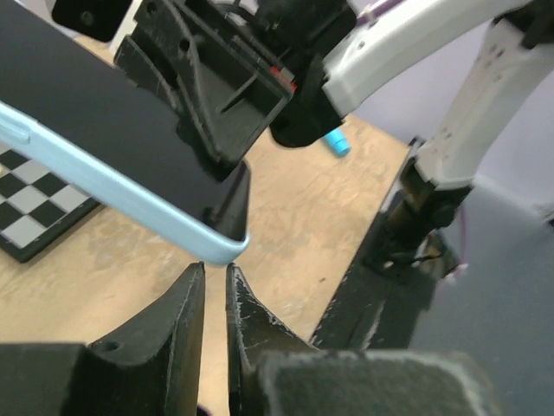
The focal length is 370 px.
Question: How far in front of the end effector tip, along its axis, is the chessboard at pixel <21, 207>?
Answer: about 23.7 cm

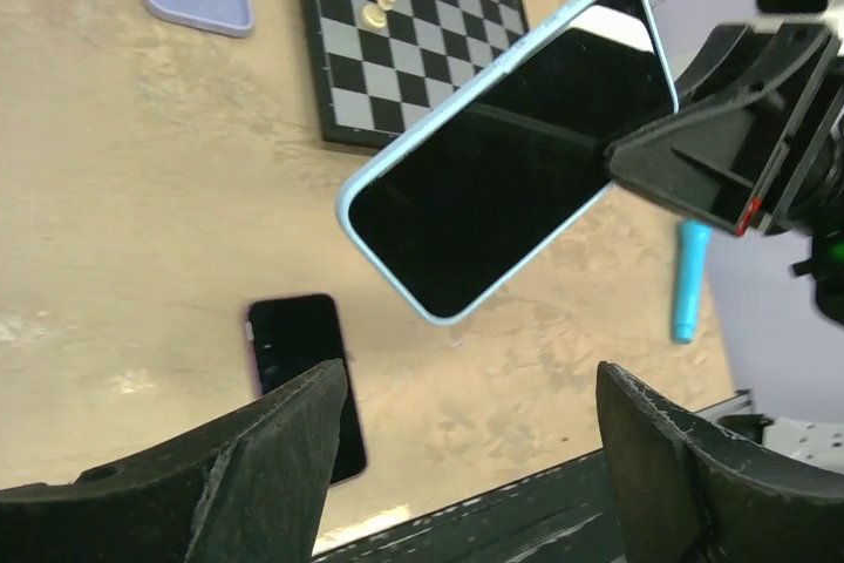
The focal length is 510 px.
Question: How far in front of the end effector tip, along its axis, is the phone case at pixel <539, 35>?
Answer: about 10.7 cm

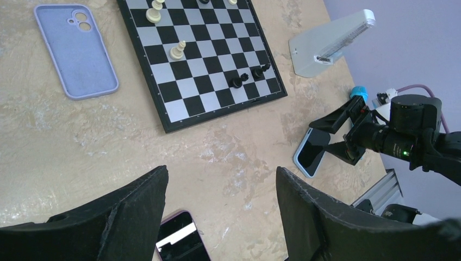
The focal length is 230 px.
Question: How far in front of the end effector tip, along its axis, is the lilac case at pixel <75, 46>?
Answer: about 26.4 cm

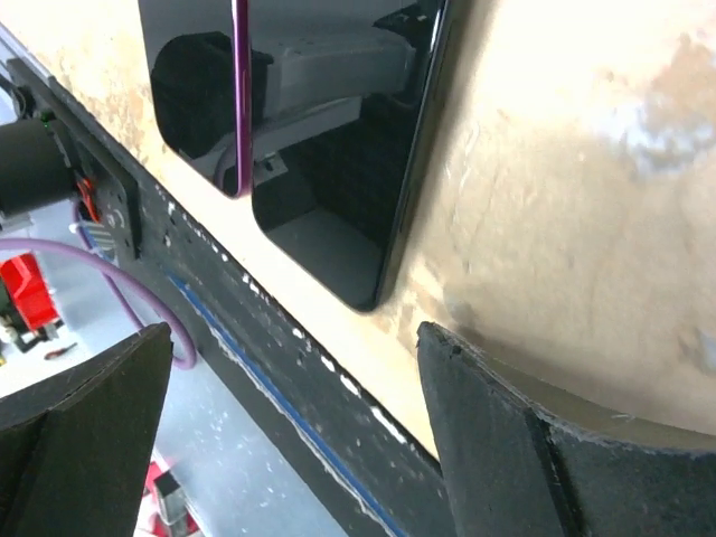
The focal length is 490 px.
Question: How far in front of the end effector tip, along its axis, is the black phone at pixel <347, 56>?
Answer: about 5.0 cm

